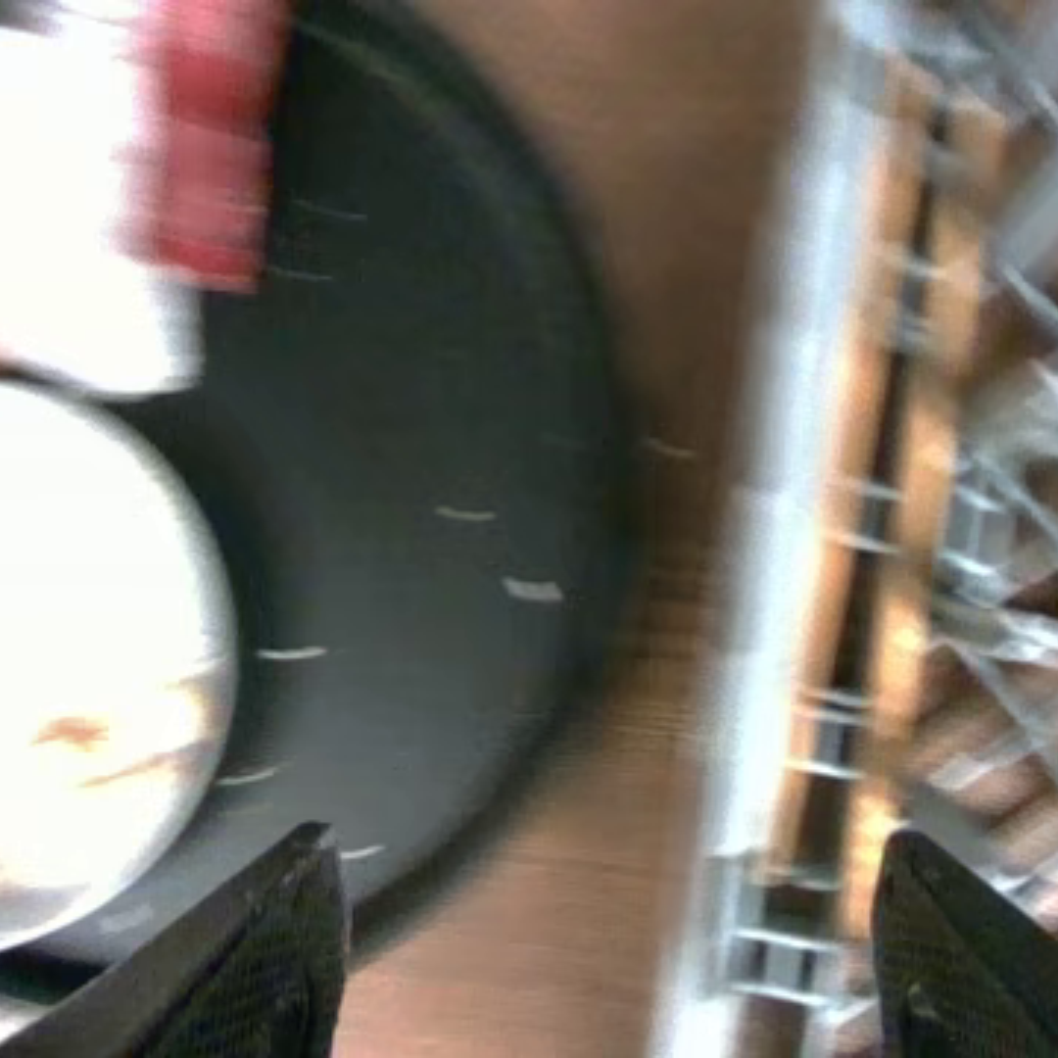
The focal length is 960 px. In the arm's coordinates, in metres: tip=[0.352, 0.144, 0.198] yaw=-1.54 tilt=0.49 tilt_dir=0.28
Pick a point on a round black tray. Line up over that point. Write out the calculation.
Round black tray: at (398, 436)
Where the gripper would land: (681, 664)
Error right in the picture ≈ -0.095 m
Error up in the picture ≈ 0.073 m
Picture right, in the arm's axes = (cos(yaw), sin(yaw)) = (cos(-1.54), sin(-1.54)) = (0.031, -1.000)
Picture up, in the arm's axes = (-sin(yaw), cos(yaw)) = (1.000, 0.031)
Move = error right · picture right + error up · picture up = -0.095 · (0.031, -1.000) + 0.073 · (1.000, 0.031) = (0.070, 0.097) m
Target = tip + move = (0.352, 0.144) + (0.070, 0.097) = (0.422, 0.241) m
Distance to move = √(0.070² + 0.097²) = 0.120 m
Lined up before moving (within 0.02 m)? 0.120 ≥ 0.02, so no
